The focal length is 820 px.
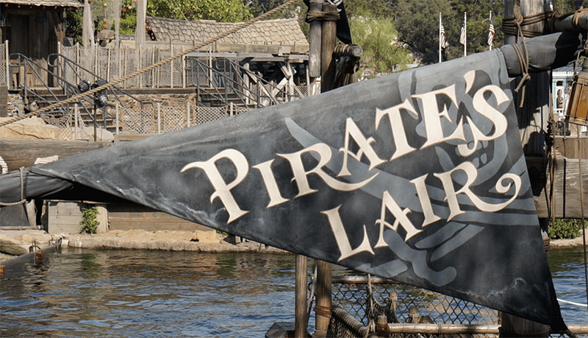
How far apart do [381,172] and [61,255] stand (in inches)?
883

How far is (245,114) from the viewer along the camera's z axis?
4711mm

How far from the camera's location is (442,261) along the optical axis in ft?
15.3

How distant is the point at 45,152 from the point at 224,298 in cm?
1560

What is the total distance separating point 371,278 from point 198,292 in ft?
37.8

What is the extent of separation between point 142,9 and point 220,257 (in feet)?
40.4

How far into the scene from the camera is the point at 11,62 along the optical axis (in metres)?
31.4

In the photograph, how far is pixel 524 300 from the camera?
4.75 m

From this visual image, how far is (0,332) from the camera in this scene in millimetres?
17172

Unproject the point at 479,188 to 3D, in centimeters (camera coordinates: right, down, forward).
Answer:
(106, 11, 469)

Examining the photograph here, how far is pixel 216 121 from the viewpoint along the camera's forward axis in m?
4.73

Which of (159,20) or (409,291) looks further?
(159,20)

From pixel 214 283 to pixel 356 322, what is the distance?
46.1 ft

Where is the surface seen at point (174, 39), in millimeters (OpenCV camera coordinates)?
(-5930, -6423, 40906)

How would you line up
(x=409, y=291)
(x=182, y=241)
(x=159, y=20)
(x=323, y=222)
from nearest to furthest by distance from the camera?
(x=323, y=222) < (x=409, y=291) < (x=182, y=241) < (x=159, y=20)

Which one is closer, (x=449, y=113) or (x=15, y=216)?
(x=449, y=113)

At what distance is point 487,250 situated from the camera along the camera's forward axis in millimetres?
4723

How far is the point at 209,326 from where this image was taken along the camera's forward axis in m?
17.8

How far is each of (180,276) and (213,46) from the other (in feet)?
53.8

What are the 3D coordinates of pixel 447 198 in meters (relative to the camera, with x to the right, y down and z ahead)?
(0.87, 0.17, 4.67)

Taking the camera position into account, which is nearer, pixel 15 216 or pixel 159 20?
pixel 15 216

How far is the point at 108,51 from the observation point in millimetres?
31156

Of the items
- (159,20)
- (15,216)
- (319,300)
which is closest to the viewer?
(15,216)
